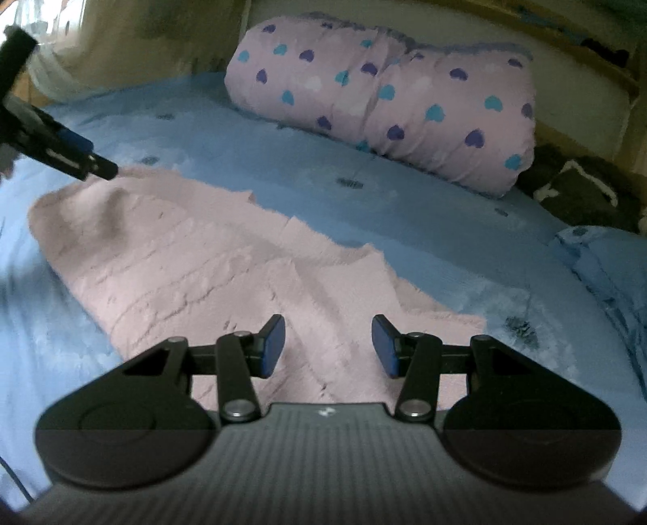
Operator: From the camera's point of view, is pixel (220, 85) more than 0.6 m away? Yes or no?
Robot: Yes.
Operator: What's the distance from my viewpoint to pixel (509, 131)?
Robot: About 0.514 m.
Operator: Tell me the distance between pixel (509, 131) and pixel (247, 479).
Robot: About 0.683 m.
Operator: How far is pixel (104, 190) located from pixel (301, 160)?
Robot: About 0.388 m.
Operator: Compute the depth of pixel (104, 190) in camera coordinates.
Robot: About 0.258 m.
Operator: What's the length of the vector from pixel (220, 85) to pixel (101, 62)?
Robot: About 0.593 m.
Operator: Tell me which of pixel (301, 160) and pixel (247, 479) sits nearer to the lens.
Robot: Pixel (247, 479).
